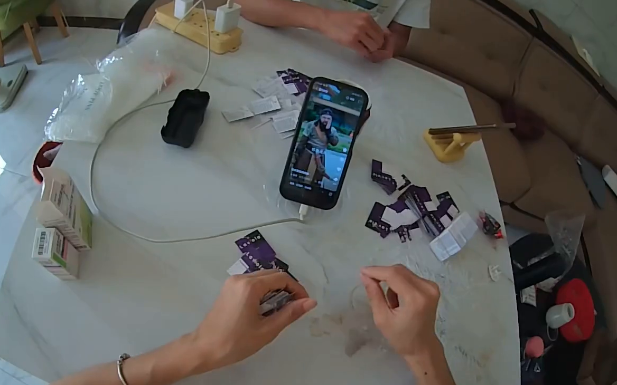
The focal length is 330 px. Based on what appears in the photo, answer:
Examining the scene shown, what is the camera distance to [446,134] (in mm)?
605

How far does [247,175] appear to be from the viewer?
451mm

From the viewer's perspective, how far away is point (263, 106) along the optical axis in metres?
0.53

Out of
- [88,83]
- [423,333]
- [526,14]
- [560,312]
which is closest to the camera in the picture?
[423,333]

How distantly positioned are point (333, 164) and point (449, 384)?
0.33 meters

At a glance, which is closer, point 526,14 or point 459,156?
point 459,156

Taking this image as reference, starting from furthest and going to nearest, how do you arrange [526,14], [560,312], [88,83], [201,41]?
[526,14] → [560,312] → [201,41] → [88,83]

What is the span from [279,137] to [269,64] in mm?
195

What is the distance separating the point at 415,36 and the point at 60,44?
7.559 ft

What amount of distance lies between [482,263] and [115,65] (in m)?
0.72

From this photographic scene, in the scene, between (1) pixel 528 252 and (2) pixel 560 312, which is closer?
(2) pixel 560 312

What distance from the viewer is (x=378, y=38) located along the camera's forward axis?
60.3cm

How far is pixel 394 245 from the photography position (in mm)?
463

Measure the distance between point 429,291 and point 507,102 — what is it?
1736mm

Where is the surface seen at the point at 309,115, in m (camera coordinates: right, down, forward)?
(0.001, -0.100, 0.412)

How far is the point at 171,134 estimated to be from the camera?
45.1 centimetres

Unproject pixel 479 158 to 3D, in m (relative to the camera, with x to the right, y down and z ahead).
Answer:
(0.372, -0.078, 0.633)

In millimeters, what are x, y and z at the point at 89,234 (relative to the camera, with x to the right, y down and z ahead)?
(-277, 50, 338)

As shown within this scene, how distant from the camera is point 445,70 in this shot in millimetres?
1419

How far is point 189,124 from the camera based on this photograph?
0.47m

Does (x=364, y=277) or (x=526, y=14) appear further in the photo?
(x=526, y=14)

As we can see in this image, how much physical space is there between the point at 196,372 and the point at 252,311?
8.1 cm

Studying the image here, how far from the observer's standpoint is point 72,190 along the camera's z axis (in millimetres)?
291
